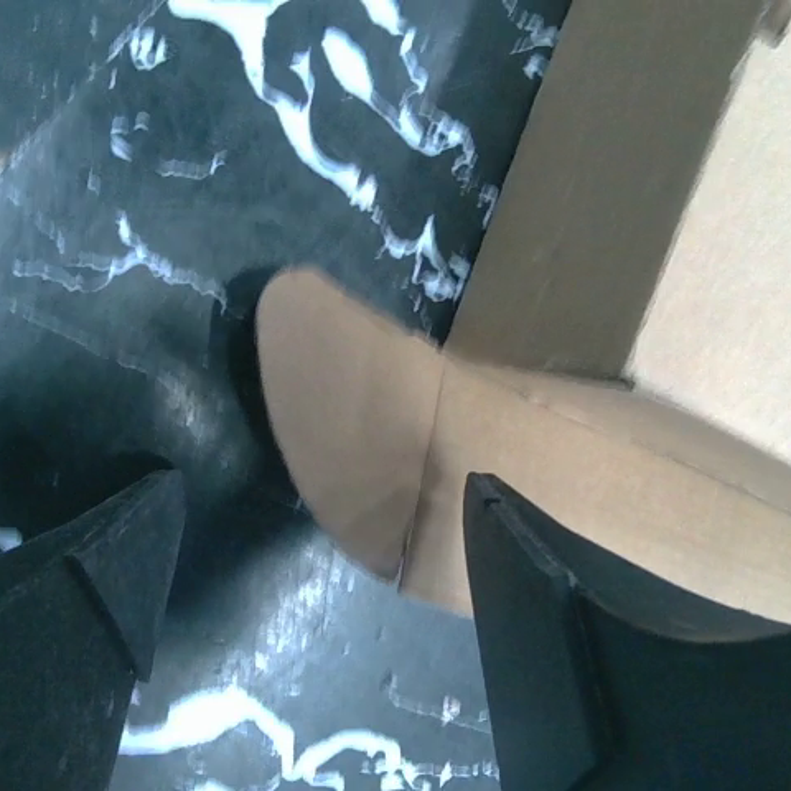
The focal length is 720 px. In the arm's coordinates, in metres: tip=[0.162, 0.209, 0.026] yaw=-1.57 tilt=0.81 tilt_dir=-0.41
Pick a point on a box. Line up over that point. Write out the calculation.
Box: at (402, 416)
Where the gripper would land: (297, 474)
Gap right in the picture ≈ 0.027 m
Gap up in the picture ≈ 0.011 m
Picture right, in the arm's axes = (cos(yaw), sin(yaw)) = (cos(-1.57), sin(-1.57)) = (0.001, -1.000)
Picture up, in the arm's axes = (-sin(yaw), cos(yaw)) = (1.000, 0.001)
Move = gap right × picture right + gap up × picture up = 0.027 × (0.001, -1.000) + 0.011 × (1.000, 0.001) = (0.011, -0.027) m
Target = tip + move = (0.162, 0.209) + (0.011, -0.027) = (0.173, 0.182) m
Distance to move = √(0.011² + (-0.027)²) = 0.029 m
Lined up already (within 0.02 m)? 0.029 ≥ 0.02, so no
